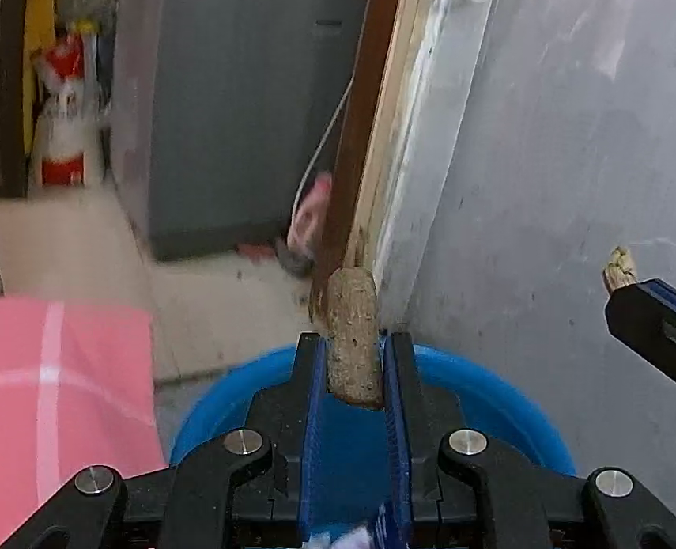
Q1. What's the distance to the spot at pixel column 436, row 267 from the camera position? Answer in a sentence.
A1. The depth is 95.1 centimeters.

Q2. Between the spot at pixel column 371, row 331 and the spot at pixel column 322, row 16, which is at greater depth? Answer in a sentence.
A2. The farther one is the spot at pixel column 322, row 16.

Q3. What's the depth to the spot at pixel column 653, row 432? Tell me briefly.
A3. About 56.4 centimeters from the camera.

